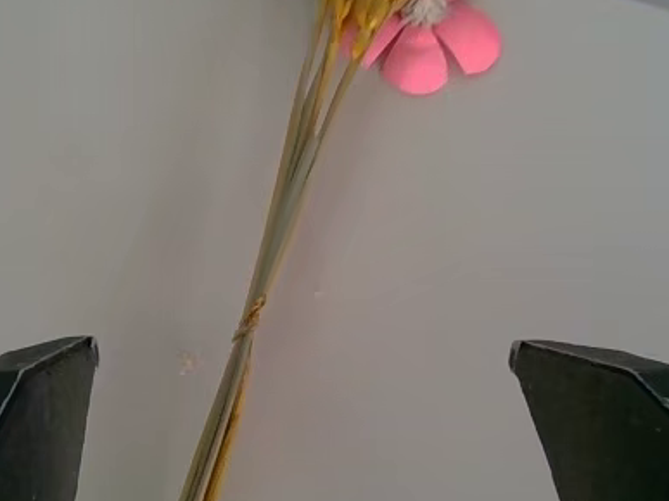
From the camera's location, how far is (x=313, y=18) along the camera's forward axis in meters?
0.227

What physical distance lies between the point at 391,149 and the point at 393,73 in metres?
0.023

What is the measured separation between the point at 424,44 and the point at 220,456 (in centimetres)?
13.0

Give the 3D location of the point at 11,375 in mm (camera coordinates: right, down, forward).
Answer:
(-35, 14, 70)

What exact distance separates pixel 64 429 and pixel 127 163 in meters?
0.122

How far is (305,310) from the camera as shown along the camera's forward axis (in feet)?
0.594

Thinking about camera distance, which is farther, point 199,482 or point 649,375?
point 199,482

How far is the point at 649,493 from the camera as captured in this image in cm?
7.5

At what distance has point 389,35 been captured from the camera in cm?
20.1

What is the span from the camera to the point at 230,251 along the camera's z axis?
18.6 cm

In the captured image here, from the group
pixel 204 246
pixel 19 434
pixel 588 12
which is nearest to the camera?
pixel 19 434

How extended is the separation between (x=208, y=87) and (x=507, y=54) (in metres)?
0.100

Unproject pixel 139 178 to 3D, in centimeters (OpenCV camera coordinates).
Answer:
(-5.6, -2.1, 19.1)

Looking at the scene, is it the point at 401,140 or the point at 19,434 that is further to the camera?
the point at 401,140

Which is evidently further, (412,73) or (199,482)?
(412,73)

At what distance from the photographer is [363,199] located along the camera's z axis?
20.1 centimetres

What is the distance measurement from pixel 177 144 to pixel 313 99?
0.137 feet

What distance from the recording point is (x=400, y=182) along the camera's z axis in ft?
0.678

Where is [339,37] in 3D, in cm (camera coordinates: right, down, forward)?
(0.1, -6.0, 19.8)

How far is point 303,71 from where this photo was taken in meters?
0.203

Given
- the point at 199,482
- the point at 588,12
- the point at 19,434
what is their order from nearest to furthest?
the point at 19,434, the point at 199,482, the point at 588,12

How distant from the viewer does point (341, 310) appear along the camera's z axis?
0.600 feet

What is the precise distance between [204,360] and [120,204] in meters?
0.052
